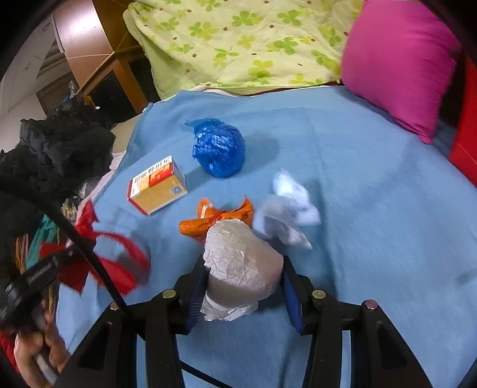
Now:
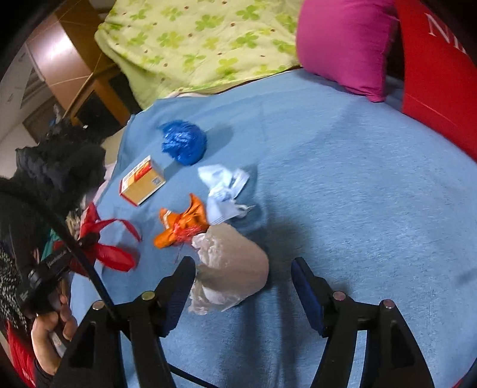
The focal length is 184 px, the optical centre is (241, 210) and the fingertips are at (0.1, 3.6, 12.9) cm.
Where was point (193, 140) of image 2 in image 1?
[235, 149]
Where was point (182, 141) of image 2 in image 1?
[221, 147]
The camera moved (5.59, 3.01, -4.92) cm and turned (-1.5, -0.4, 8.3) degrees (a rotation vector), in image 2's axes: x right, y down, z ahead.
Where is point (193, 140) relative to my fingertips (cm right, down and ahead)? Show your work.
Match in image 1: (235, 149)
Lens distortion: too large to triangulate
Depth by eye ≈ 26.0 cm
Right of the camera ≈ -7.3 cm
Down from the camera ≈ -10.8 cm
From the fingertips = (right, down, depth) − fingertips = (-7.3, -10.8, 26.0) − (0.1, 3.6, 12.9) = (-7.4, -14.4, 13.1) cm
Between the fingers? no
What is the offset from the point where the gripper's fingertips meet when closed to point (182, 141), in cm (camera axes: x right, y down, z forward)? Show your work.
Match in image 1: (221, 147)
Lens distortion: too large to triangulate
Depth by eye ≈ 25.4 cm
Right of the camera ≈ -8.9 cm
Down from the camera ≈ -10.5 cm
From the fingertips = (right, down, depth) − fingertips = (-8.9, -10.5, 25.4) − (0.1, 3.6, 12.9) = (-9.0, -14.1, 12.5) cm
Between the fingers? no
